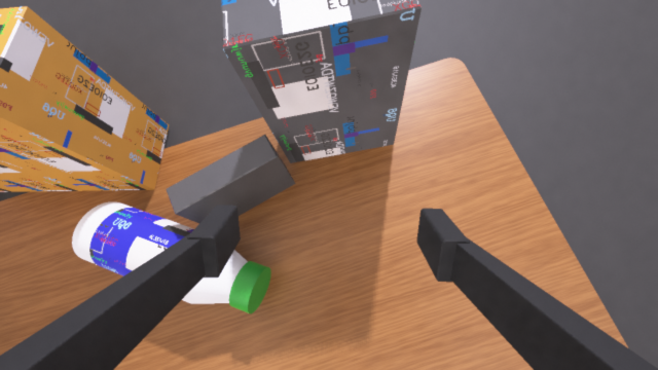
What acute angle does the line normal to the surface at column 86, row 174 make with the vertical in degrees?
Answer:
90°
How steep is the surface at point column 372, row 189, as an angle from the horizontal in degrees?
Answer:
0°
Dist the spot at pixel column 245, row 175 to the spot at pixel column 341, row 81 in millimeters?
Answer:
82 mm
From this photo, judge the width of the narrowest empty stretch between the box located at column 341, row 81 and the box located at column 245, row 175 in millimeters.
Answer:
4 mm
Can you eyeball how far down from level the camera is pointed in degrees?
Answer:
70°
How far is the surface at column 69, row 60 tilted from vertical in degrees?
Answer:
0°
